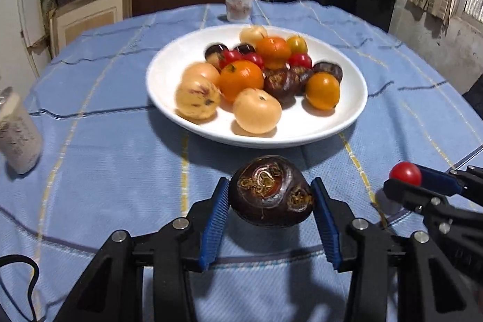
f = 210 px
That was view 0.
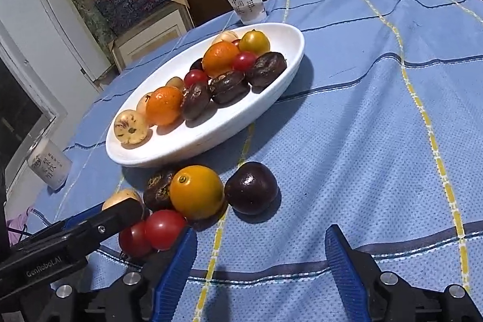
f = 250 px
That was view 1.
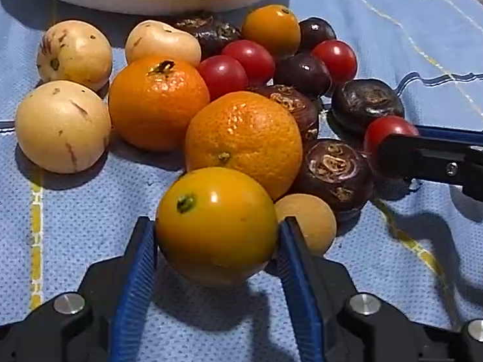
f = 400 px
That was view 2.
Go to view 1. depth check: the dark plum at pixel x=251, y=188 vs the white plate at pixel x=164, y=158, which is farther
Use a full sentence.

As for the dark plum at pixel x=251, y=188 and the white plate at pixel x=164, y=158, the farther away is the white plate.

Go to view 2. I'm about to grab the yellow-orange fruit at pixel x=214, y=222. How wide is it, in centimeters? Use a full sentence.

The yellow-orange fruit at pixel x=214, y=222 is approximately 3.5 centimeters in width.

